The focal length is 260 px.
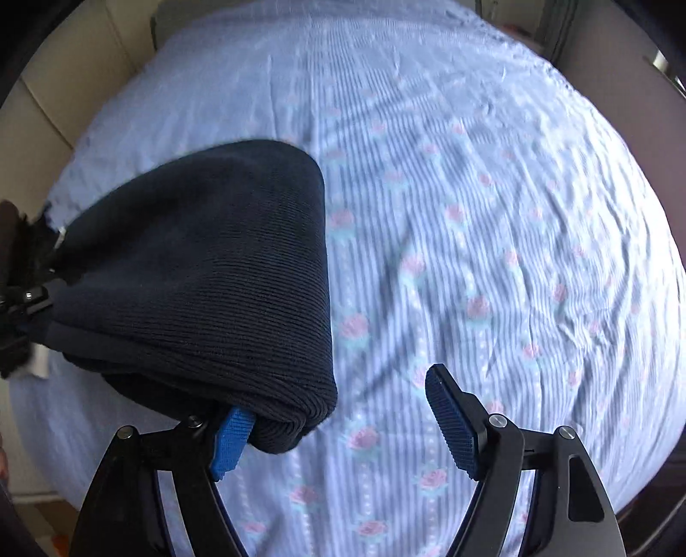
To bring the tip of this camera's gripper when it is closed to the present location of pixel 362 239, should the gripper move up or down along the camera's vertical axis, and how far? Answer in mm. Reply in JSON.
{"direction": "up", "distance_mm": 79}

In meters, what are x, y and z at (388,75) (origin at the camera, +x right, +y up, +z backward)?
(0.063, 0.329, -0.295)

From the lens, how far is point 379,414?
173 mm

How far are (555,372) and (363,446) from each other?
0.179 meters

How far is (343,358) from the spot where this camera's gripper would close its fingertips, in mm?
57

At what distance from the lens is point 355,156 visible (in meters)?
0.241

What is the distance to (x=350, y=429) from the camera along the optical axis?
0.172m

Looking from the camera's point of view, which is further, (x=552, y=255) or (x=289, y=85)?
(x=289, y=85)

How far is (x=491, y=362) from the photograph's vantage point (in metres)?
0.178

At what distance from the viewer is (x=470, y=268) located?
0.655ft

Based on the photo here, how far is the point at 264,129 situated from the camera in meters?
0.263

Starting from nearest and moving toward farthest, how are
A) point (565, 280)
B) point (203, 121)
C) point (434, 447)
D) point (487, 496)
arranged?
point (487, 496)
point (434, 447)
point (565, 280)
point (203, 121)

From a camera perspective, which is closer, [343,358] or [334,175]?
[343,358]

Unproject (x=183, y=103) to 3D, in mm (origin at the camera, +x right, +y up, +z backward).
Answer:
(-296, 340, -313)

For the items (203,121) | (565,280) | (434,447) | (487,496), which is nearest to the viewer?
(487,496)

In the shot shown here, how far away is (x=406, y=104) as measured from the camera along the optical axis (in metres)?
0.269

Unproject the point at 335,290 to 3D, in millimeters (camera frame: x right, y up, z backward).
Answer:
(-8, 1, -201)

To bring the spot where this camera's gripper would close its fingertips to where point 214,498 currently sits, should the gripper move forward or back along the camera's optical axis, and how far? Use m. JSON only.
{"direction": "back", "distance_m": 0.089}

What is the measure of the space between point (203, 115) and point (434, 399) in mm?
445

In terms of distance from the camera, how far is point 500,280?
19.5 centimetres

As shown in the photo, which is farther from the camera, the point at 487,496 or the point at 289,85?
the point at 289,85

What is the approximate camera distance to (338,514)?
0.151 meters

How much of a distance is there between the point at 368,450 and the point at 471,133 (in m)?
0.346

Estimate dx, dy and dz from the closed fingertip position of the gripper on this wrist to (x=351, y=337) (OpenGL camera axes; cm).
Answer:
(0.2, 0.3, -6.0)

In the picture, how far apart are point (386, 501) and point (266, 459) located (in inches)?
3.93

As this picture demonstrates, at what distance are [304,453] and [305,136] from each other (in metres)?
0.308

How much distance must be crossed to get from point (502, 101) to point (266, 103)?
35.8 cm
